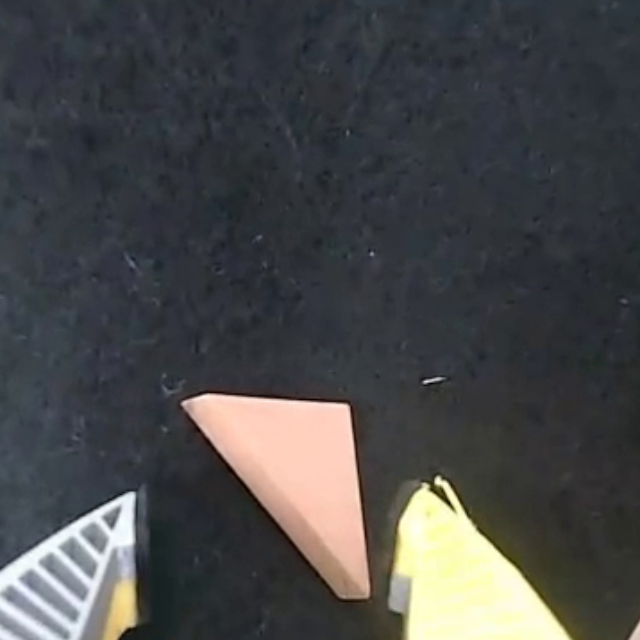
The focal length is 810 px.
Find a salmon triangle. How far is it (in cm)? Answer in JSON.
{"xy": [288, 469], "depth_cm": 16.3}
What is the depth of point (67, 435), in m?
0.165
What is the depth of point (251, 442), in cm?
16.3
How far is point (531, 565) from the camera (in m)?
0.164
